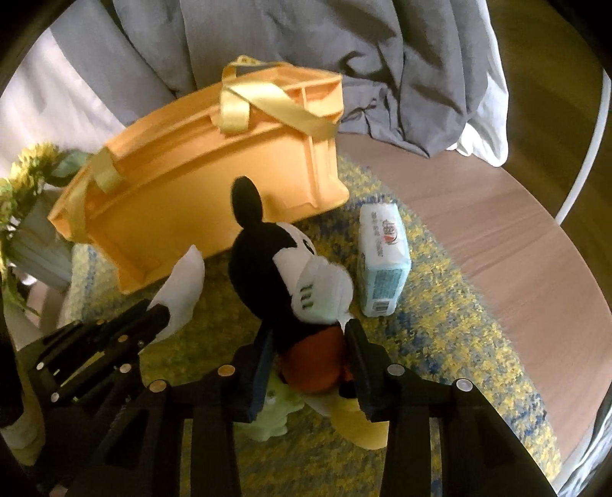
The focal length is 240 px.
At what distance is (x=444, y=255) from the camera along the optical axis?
0.20 meters

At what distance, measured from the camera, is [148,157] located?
0.13m

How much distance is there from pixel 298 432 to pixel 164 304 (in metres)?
0.13

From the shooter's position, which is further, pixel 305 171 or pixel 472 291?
pixel 305 171

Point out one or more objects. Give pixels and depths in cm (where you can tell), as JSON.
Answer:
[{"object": "orange crate", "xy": [183, 195], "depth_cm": 17.6}, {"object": "Mickey Mouse plush", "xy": [284, 260], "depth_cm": 10.9}, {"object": "wooden floor", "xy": [532, 127]}, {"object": "light green soft toy", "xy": [273, 415], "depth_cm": 11.9}, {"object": "tissue pack", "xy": [380, 260], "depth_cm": 12.4}]

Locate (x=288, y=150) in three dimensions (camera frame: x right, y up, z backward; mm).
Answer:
(-18, 96, -185)

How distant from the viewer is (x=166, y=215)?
182mm

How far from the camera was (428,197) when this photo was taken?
25.6cm

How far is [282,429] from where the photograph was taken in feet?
0.42

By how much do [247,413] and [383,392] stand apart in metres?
0.04

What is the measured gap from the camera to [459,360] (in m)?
0.14

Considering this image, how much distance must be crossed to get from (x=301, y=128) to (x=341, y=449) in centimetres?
23.1

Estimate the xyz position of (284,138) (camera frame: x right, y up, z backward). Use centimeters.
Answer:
(-2.0, 10.2, -17.3)

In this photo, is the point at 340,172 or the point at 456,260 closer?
the point at 456,260

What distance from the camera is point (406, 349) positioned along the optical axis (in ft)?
0.52

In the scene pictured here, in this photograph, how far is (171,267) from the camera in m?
0.22

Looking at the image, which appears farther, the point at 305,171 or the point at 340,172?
the point at 340,172

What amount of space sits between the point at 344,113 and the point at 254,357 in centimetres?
39.9
